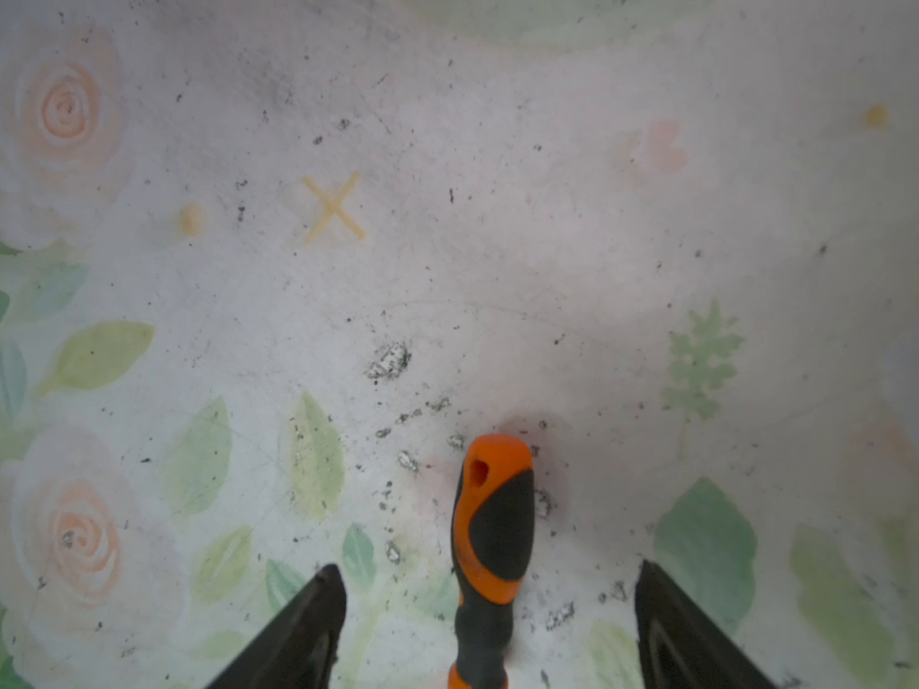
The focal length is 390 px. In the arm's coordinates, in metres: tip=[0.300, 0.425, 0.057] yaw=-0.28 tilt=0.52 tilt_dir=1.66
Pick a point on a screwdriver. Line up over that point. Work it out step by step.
Screwdriver: pixel (494, 524)
Going straight down, the gripper lands at: (502, 533)
Gap right in the picture ≈ -0.003 m
Gap up in the picture ≈ 0.002 m
Picture right, in the arm's axes = (cos(yaw), sin(yaw)) = (cos(-0.28), sin(-0.28)) = (0.961, -0.276)
Picture up, in the arm's axes = (-sin(yaw), cos(yaw)) = (0.276, 0.961)
Move = gap right · picture right + gap up · picture up = -0.003 · (0.961, -0.276) + 0.002 · (0.276, 0.961) = (-0.002, 0.003) m
Goal = tip + move = (0.300, 0.425) + (-0.002, 0.003) = (0.298, 0.428) m
Distance to move = √((-0.002)² + 0.003²) = 0.004 m
Already lined up (within 0.02 m)? 0.004 < 0.02, so yes
